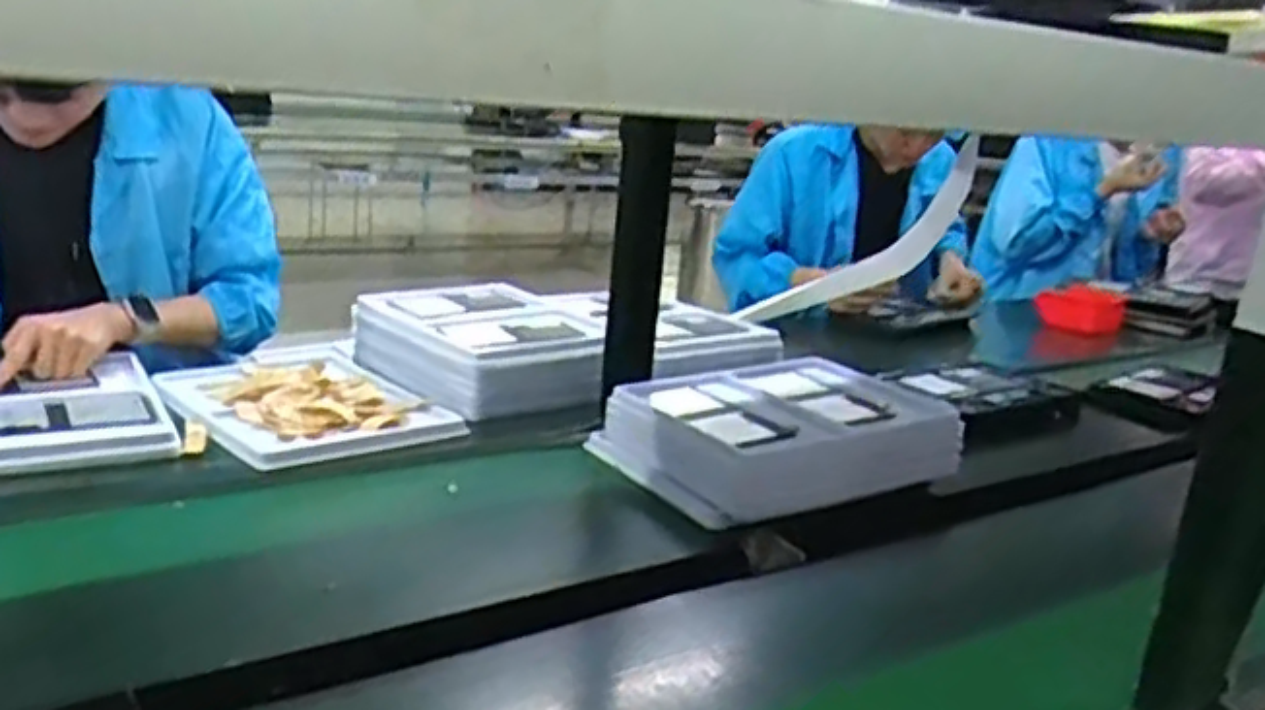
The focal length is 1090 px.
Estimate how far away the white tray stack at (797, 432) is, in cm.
124.0
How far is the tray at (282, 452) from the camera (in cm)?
127.6
